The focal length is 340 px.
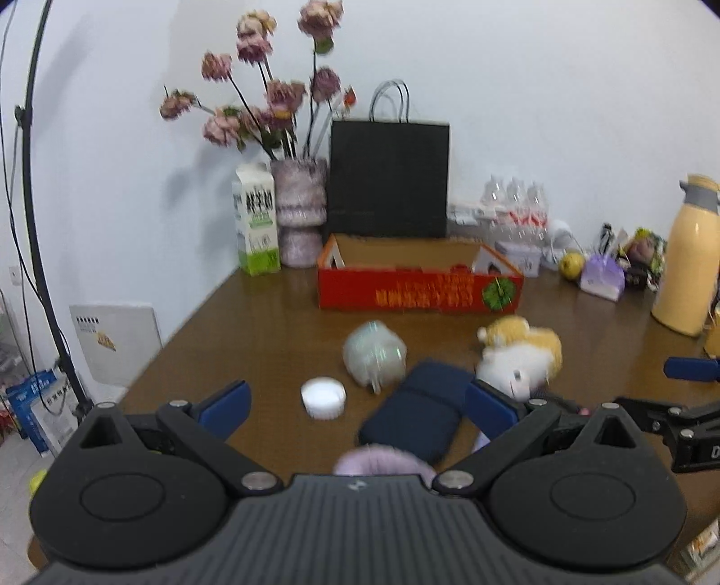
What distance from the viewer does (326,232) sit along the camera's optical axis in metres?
0.733

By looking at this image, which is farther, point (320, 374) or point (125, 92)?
point (125, 92)

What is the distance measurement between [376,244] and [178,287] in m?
0.597

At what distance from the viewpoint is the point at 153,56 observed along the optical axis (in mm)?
626

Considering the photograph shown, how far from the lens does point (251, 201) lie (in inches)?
25.39

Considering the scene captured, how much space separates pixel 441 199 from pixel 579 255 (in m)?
0.373

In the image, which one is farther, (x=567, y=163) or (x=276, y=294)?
(x=567, y=163)

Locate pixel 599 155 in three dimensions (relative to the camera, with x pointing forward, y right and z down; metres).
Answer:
(0.735, 0.711, -0.426)

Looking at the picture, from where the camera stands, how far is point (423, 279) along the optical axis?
0.507m

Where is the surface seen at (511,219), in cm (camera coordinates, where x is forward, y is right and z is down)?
(77.1, 38.7, -20.4)

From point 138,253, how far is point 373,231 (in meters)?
0.705

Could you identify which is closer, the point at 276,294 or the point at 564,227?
the point at 276,294

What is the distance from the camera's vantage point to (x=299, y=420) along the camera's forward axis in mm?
303

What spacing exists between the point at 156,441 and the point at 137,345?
112.1cm

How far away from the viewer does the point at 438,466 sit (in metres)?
0.249

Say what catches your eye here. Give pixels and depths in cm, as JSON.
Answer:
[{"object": "small white round lid", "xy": [323, 396], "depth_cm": 31.1}, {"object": "red open cardboard box", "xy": [419, 293], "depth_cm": 51.6}, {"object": "pale shiny crumpled ball", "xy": [375, 358], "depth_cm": 32.3}, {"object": "brown wooden table", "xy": [252, 315], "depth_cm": 51.8}]

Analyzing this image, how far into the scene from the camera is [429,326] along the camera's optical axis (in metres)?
0.489

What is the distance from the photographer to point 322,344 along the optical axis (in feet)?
1.443
